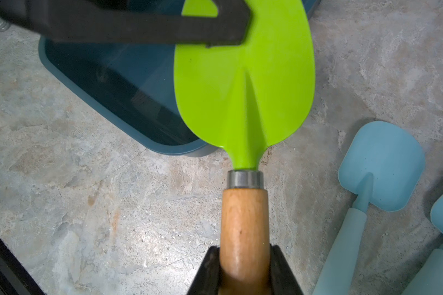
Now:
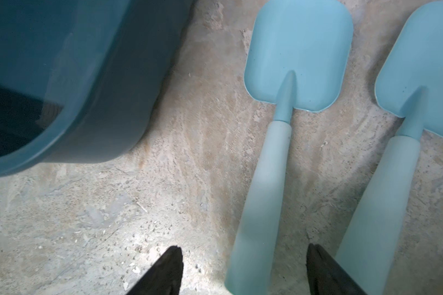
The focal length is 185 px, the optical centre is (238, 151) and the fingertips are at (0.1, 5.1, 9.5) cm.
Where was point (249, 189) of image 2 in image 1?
[328, 251]
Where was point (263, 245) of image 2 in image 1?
out of view
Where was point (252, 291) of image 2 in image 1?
out of view
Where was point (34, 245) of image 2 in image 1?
[158, 234]
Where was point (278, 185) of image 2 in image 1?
[354, 257]
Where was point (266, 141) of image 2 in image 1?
[347, 221]
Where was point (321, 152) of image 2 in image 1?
[382, 240]
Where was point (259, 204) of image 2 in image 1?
[338, 266]
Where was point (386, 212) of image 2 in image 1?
out of view
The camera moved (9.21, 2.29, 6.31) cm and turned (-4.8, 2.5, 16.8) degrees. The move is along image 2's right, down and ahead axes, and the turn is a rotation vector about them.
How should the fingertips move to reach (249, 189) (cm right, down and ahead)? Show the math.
Match in image 1: (328, 251)
Lens distortion: small
Corrected for the turn = (328, 251) rotated by (4.8, -2.5, -16.8) degrees = (337, 203)
Shift in x = 337 - 249 = 88 px
Pixels from centre = 337 - 238 = 99 px
Depth = (focal length · move right - pixels from centre · move ahead) / shift = (185 · 9.21 - 99 · 6.31) / 88 = (1703.85 - 624.69) / 88 = 1079.16 / 88 = 12.3 cm
Right of the camera = (x - centre x) · depth / focal length = (249 - 238) · 12.3 / 185 = 0.7 cm
Down from the camera = (y - centre y) · depth / focal length = (189 - 151) · 12.3 / 185 = 2.5 cm
Offset = (right, down, depth) - fingertips = (0.7, 2.5, 12.3) - (0.1, 5.1, 9.5) = (0.6, -2.6, 2.8) cm
Between the fingers? no
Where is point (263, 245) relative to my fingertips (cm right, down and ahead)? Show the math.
Match in image 1: out of view, so can't triangulate
Depth by eye ≈ 10.5 cm
Right of the camera ≈ 1.4 cm
Down from the camera ≈ 5.0 cm
Offset = (right, down, depth) - fingertips = (1.4, 5.0, 10.5) - (0.1, 5.1, 9.5) = (1.3, -0.1, 1.0) cm
Between the fingers? maybe
